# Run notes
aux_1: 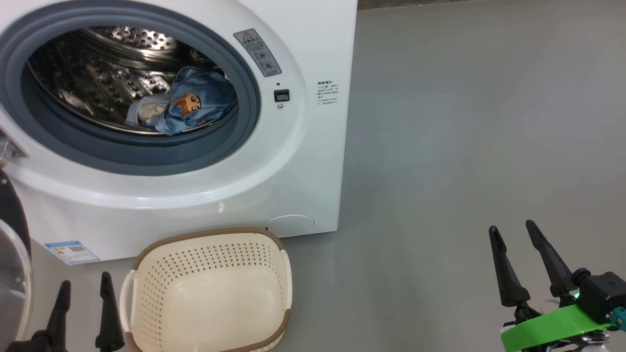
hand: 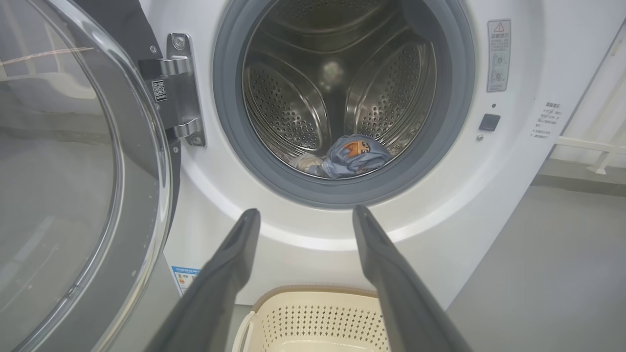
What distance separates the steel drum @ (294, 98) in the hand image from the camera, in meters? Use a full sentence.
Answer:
The scene depth at the steel drum @ (294, 98) in the hand image is 0.63 meters.
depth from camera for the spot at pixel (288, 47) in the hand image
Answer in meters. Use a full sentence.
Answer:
The spot at pixel (288, 47) in the hand image has a depth from the camera of 0.58 meters.
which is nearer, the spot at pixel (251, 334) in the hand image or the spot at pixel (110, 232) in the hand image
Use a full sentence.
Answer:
Out of the spot at pixel (251, 334) in the hand image and the spot at pixel (110, 232) in the hand image, closest to the camera is the spot at pixel (110, 232) in the hand image.
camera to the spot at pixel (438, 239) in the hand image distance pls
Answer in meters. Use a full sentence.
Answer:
The spot at pixel (438, 239) in the hand image is at a depth of 0.40 meters.
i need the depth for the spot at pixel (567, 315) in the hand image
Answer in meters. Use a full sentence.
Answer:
The depth of the spot at pixel (567, 315) in the hand image is 0.59 meters.
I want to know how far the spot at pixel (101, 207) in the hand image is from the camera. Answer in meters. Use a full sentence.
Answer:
The camera sees the spot at pixel (101, 207) in the hand image at a depth of 0.20 meters.
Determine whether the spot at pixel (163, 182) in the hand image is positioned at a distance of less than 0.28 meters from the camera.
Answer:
Yes.
